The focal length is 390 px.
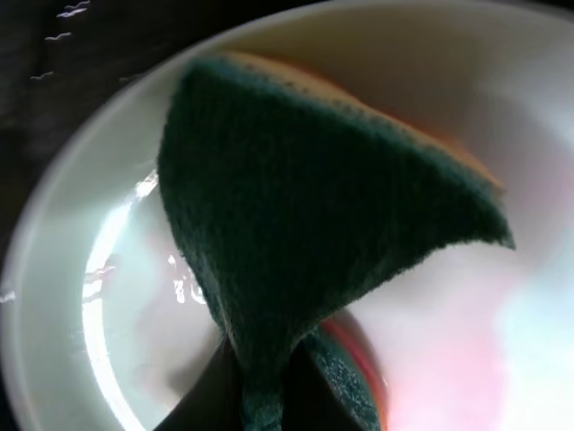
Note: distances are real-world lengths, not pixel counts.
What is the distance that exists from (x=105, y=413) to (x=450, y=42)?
0.480 ft

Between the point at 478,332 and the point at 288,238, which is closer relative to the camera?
the point at 288,238

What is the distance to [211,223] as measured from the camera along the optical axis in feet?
0.263

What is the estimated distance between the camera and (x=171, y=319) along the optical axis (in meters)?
0.109

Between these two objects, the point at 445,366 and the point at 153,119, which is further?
the point at 445,366

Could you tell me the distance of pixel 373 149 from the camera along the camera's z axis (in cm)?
7.5

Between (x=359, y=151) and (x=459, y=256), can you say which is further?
(x=459, y=256)

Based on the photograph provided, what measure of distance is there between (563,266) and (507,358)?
0.098 feet

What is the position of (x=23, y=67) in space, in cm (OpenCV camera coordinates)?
(-6.6, -3.7, 9.2)

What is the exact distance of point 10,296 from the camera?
11.5 centimetres

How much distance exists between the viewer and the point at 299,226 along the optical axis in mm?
75

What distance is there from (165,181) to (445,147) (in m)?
0.063

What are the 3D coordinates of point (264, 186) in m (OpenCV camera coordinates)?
(-0.004, -0.006, 0.075)

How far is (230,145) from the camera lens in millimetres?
77

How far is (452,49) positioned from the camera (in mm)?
83

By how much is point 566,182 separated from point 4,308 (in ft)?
0.527

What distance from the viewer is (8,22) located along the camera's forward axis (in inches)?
3.48

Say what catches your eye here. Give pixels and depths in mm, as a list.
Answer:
- sponge (318, 216): 75 mm
- plate (67, 298): 116 mm
